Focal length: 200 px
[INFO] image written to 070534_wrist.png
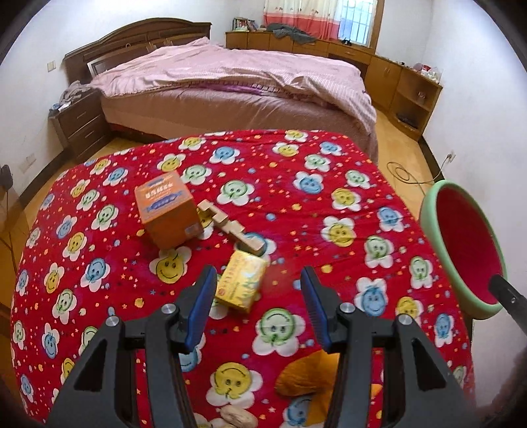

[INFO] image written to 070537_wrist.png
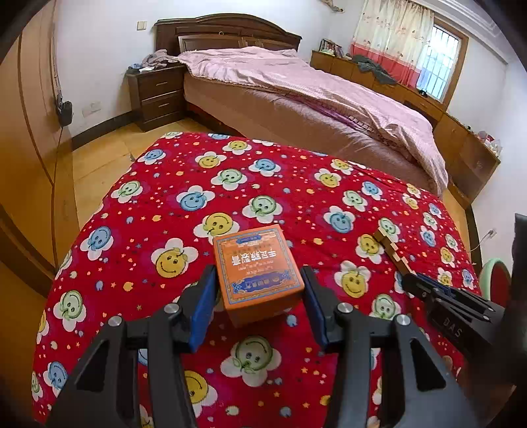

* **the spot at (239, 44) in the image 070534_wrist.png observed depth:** 236.6 centimeters
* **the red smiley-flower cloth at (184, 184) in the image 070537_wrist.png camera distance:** 21.8 centimeters
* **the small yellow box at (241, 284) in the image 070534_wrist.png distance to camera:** 13.4 centimeters
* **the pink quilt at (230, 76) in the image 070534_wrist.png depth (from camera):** 75.2 centimeters
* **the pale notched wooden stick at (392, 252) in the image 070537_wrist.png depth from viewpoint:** 18.7 centimeters
